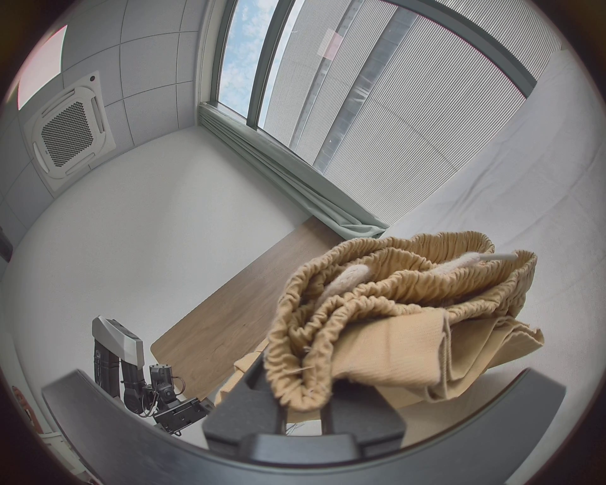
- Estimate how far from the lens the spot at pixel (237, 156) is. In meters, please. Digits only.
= 1.57
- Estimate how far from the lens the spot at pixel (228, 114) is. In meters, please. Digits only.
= 1.39
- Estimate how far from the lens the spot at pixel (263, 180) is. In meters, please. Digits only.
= 1.49
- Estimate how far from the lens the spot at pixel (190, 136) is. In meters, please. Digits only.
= 1.54
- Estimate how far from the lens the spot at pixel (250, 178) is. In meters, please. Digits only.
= 1.45
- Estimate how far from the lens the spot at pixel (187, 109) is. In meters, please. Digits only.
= 1.39
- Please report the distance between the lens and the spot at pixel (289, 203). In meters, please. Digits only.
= 1.41
